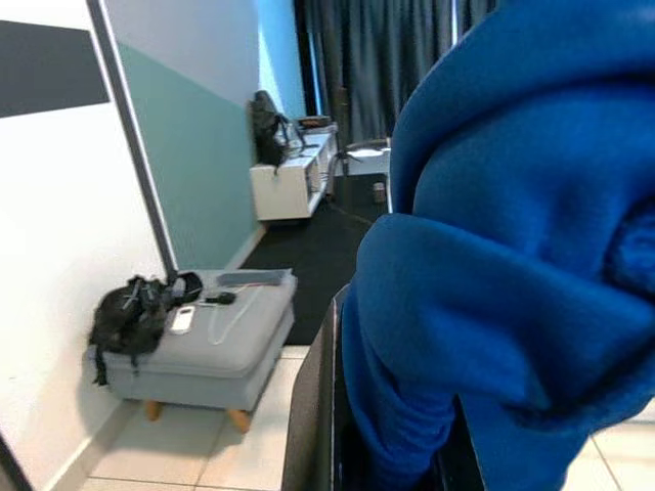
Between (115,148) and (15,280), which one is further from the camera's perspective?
(115,148)

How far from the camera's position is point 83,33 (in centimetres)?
112.7

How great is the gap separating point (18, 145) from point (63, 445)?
72.3 centimetres

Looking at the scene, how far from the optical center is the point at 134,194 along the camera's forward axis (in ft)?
4.23

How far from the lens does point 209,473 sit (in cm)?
105.6

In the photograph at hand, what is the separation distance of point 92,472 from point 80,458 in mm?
59

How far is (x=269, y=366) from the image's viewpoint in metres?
1.19

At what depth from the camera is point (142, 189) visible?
133.3cm

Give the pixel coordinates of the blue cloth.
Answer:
(492, 276)

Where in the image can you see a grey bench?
[206,343]

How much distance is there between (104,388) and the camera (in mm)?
1134

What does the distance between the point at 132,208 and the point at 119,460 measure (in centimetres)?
71.6

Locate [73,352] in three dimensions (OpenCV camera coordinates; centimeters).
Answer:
(-64.7, 27.5, 104.1)

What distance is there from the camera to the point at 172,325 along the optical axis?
1103 millimetres

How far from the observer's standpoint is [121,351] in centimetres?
101.7

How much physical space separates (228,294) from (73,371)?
16.99 inches

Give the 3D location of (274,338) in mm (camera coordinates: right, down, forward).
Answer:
(-158, 273, 1202)
